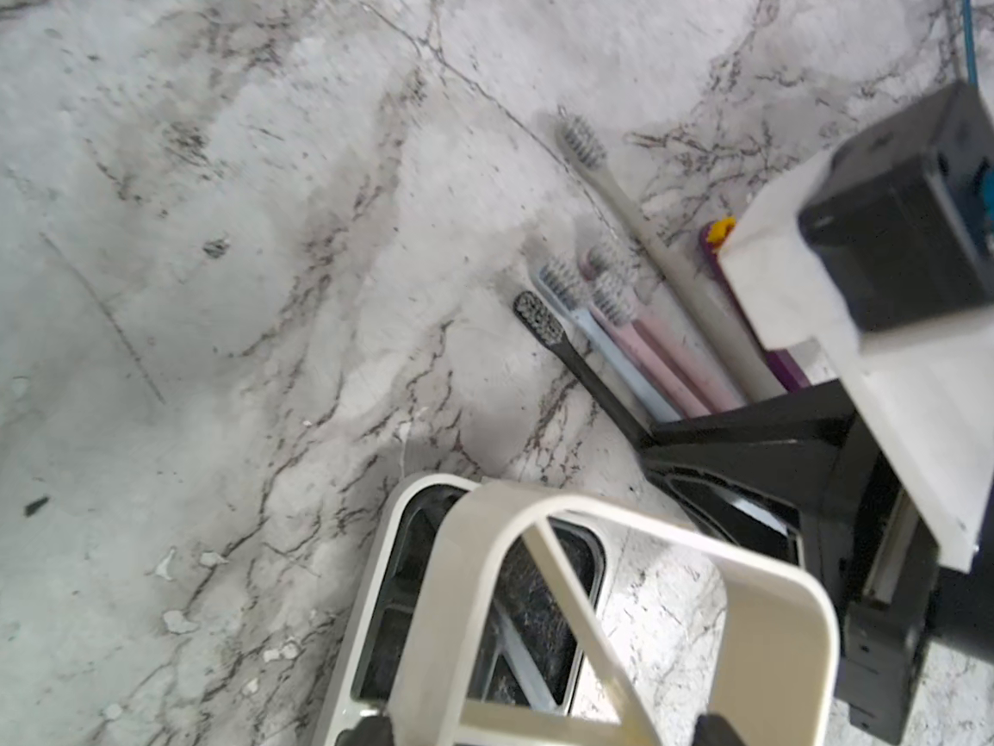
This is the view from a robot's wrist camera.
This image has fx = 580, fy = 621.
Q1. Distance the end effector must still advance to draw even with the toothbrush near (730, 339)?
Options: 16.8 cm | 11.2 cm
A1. 16.8 cm

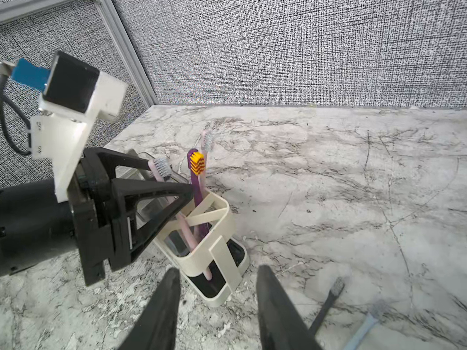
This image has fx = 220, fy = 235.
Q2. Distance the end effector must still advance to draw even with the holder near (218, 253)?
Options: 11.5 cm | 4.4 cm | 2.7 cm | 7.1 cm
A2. 11.5 cm

